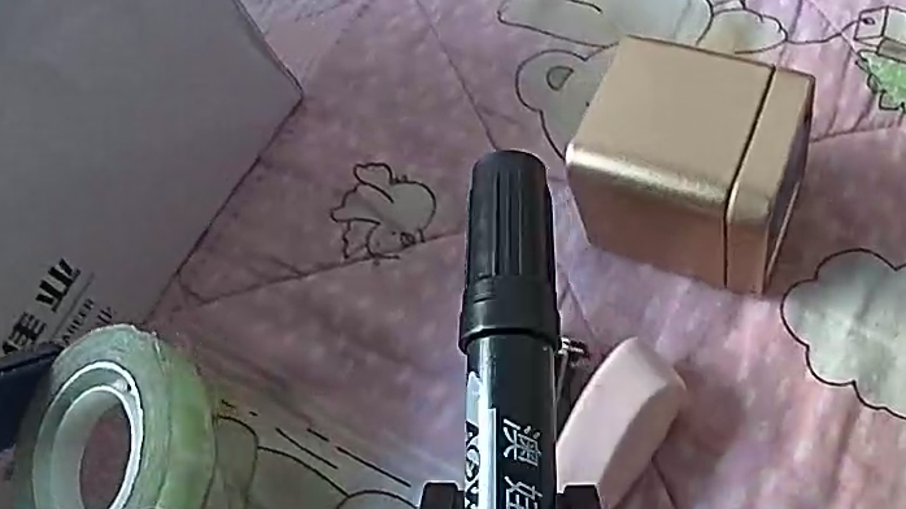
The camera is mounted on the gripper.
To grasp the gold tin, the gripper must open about 5.5 cm.
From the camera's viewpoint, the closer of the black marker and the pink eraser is the black marker.
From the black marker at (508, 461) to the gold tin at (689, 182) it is 9.3 cm.
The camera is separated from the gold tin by 17.9 cm.
